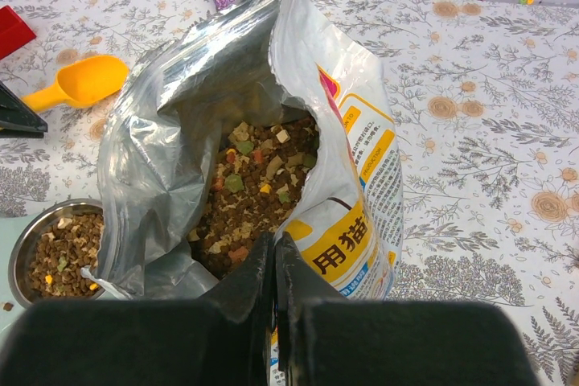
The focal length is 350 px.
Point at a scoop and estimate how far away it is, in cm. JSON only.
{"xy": [89, 80], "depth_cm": 51.3}
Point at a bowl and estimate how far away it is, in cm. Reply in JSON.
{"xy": [71, 208], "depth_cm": 41.2}
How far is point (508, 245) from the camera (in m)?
0.403
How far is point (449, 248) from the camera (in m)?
0.407
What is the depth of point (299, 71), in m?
0.169
